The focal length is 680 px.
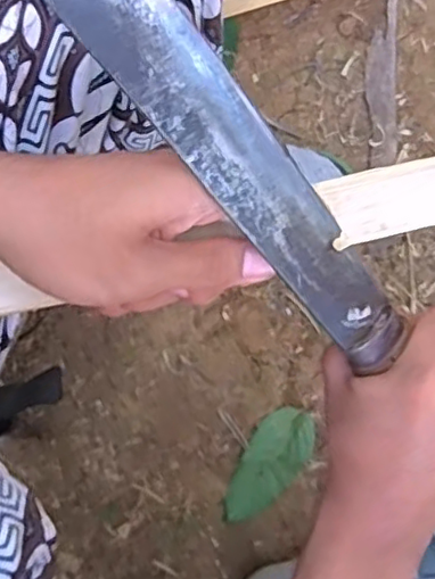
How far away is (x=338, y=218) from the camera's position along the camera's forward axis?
30.6 cm

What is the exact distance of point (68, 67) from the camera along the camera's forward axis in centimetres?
32.4

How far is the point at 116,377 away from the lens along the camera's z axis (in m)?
0.78

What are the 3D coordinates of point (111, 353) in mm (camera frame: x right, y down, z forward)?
(-111, 63, 781)

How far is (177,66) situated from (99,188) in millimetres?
58

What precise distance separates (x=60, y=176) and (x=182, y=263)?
6.1 centimetres

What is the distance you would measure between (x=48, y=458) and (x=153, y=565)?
0.15m

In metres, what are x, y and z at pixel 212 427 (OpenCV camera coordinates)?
(-0.002, 0.139, 0.766)

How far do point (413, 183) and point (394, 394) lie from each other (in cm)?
9.4

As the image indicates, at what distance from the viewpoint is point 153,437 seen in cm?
77.2

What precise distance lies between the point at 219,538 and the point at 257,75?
0.49m

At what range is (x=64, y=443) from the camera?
0.78 meters

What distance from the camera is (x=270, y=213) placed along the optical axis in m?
0.29

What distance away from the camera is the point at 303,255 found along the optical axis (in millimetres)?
303

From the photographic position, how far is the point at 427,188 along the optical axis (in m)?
0.30

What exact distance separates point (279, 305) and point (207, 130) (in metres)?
0.49

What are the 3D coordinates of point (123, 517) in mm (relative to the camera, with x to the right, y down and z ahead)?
(-91, 224, 774)

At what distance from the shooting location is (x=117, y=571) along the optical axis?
0.78m
